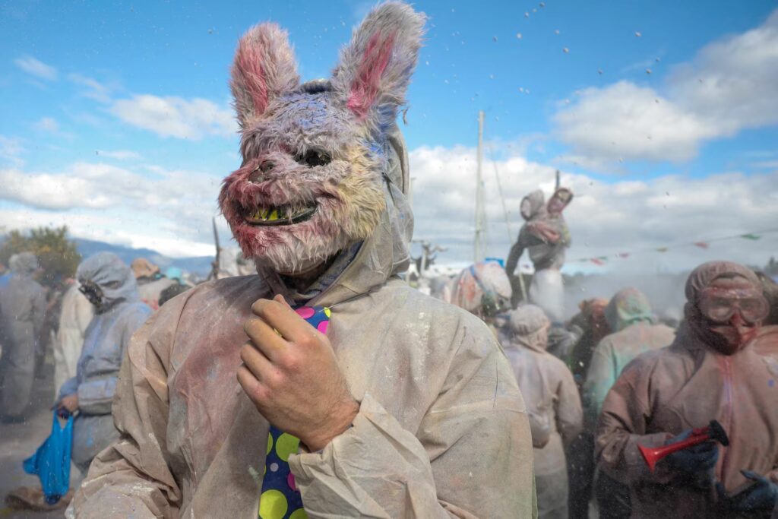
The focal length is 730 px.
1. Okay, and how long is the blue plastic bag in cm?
39cm
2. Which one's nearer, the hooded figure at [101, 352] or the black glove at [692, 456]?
the black glove
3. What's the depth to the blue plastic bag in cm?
312cm
